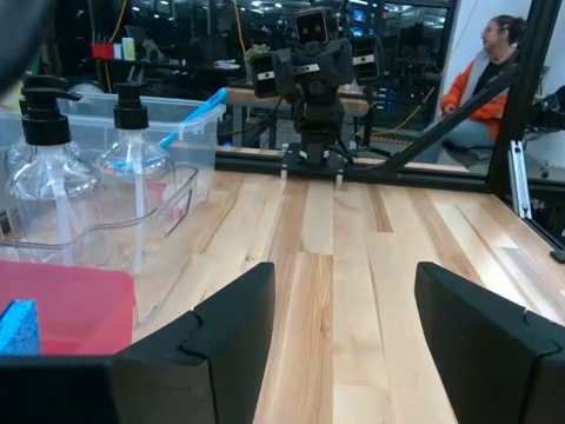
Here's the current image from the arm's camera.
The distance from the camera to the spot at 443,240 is 521 mm.
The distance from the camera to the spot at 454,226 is 566 mm.
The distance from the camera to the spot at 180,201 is 374 mm.
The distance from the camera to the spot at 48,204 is 324 mm.
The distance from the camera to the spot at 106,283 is 308 mm.
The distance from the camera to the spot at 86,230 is 316 mm.
